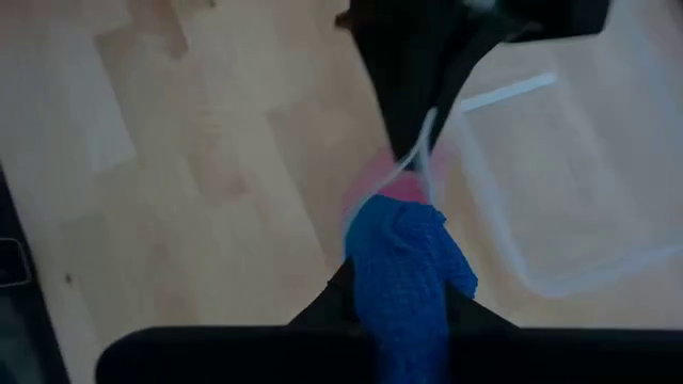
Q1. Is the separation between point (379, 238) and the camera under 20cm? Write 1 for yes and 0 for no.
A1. 1

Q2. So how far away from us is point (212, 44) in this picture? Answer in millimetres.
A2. Estimated at 356mm.

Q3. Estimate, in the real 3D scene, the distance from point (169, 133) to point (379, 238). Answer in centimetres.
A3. About 31.7cm apart.

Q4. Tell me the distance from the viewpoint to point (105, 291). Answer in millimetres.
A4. 315mm.

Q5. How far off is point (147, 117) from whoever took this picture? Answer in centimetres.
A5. Maybe 34.2cm.

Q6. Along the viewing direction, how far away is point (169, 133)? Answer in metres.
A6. 0.340m from the camera.

